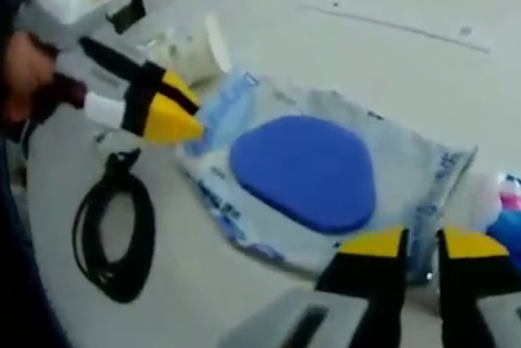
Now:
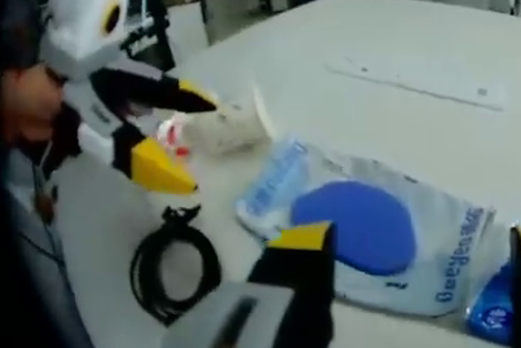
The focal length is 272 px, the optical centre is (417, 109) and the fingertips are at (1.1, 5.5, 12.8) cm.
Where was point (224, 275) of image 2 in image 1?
[158, 228]
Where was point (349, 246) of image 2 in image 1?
[292, 195]
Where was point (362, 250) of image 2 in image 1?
[308, 200]
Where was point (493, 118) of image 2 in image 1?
[475, 59]
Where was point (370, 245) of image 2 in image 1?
[319, 194]
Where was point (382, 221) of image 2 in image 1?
[335, 165]
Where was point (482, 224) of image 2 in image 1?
[457, 173]
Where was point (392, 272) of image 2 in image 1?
[344, 229]
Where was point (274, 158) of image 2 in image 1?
[221, 91]
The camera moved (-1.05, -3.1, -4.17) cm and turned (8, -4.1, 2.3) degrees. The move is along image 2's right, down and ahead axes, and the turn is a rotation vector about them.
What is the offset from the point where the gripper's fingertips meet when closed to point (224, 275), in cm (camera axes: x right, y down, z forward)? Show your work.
Same point in image 1: (158, 228)
Lens distortion: too large to triangulate
Depth ≈ 15.2 cm
Right of the camera ≈ -16.2 cm
Down from the camera ≈ 13.9 cm
Offset = (right, down, depth) − fingertips = (-16.2, 13.9, 15.2) − (1.1, 5.5, 12.8) = (-17.3, 8.4, 2.4) cm
Would closing now pinch that exact spot? no
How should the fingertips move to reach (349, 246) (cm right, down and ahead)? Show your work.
Same point in image 1: (292, 195)
Lens distortion: too large to triangulate
Depth ≈ 18.6 cm
Right of the camera ≈ -5.2 cm
Down from the camera ≈ 10.5 cm
Offset = (right, down, depth) − fingertips = (-5.2, 10.5, 18.6) − (1.1, 5.5, 12.8) = (-6.3, 5.0, 5.8) cm
Would closing now pinch that exact spot? no
